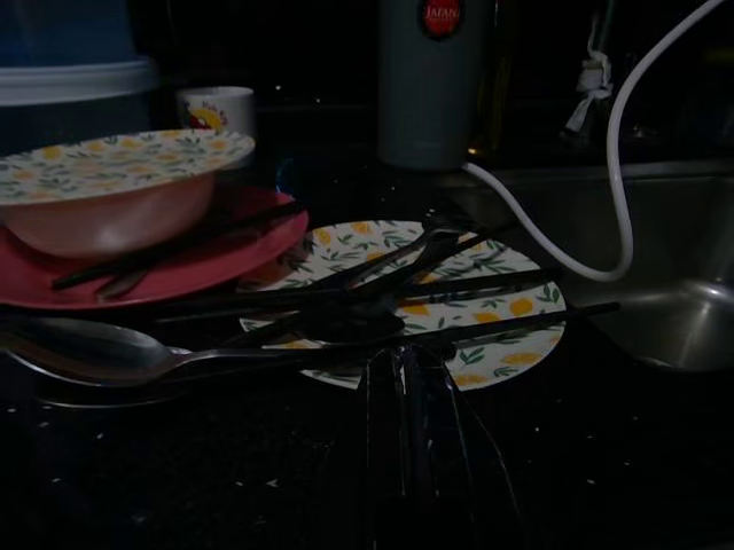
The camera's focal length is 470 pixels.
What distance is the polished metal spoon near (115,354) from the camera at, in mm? 191 millimetres
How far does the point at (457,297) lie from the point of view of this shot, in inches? 11.3 inches
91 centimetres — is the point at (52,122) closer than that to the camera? yes
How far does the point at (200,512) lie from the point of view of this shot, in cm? 15.8 centimetres
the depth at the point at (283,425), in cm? 19.3 centimetres
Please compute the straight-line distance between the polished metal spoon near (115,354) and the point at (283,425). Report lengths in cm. 7.5 centimetres
